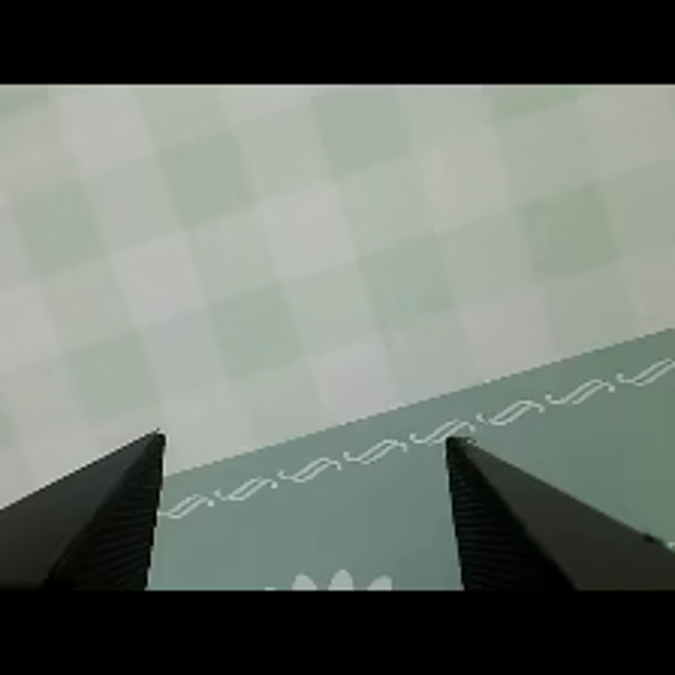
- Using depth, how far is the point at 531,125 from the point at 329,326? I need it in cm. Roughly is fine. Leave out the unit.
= 13
